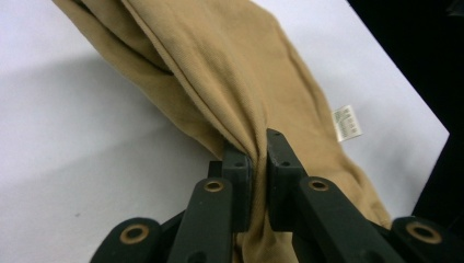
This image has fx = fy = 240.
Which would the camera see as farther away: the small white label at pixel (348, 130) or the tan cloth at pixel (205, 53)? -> My answer is the small white label.
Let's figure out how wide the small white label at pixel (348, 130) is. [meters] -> It's about 0.016 meters across.
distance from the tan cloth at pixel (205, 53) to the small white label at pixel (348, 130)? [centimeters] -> The distance is about 14.1 centimeters.
